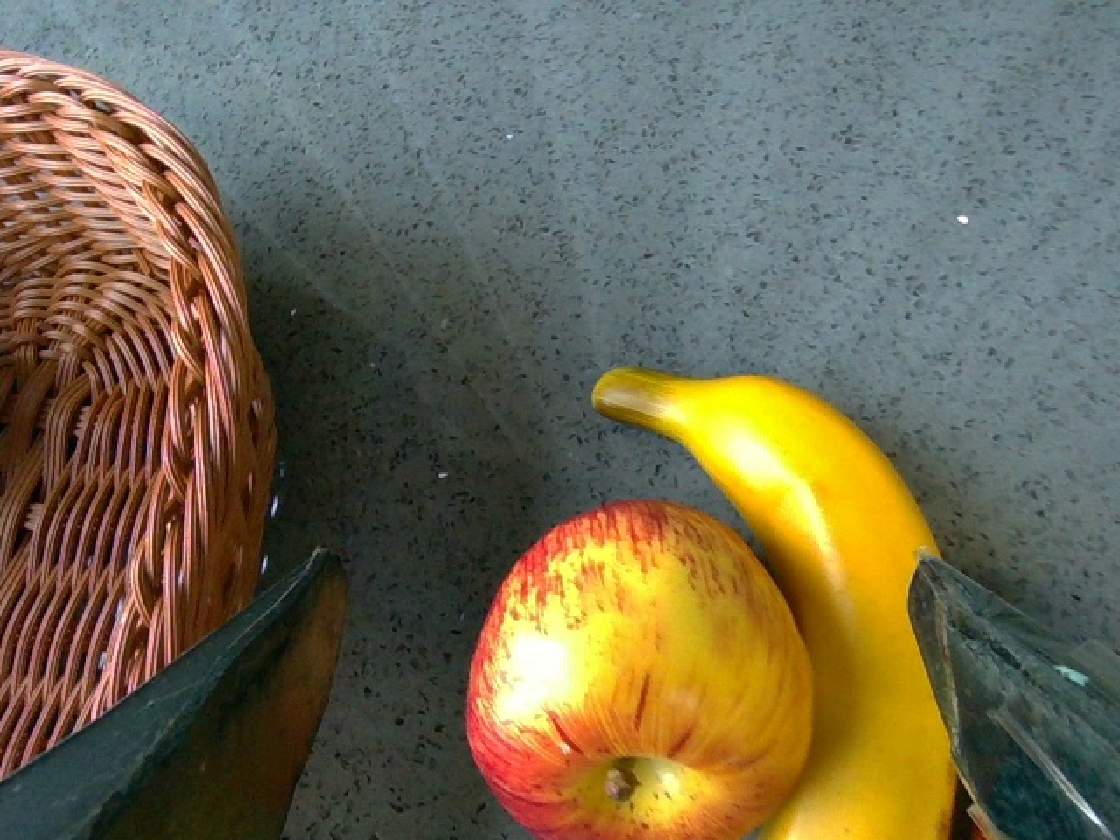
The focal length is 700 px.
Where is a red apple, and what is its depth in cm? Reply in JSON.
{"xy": [639, 692], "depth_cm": 12.3}
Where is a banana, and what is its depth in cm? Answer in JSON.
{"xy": [837, 524], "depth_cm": 16.5}
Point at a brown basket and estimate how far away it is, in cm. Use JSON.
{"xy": [137, 438], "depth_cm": 21.8}
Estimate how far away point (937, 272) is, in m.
0.22
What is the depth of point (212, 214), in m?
0.17
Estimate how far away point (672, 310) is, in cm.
22.8
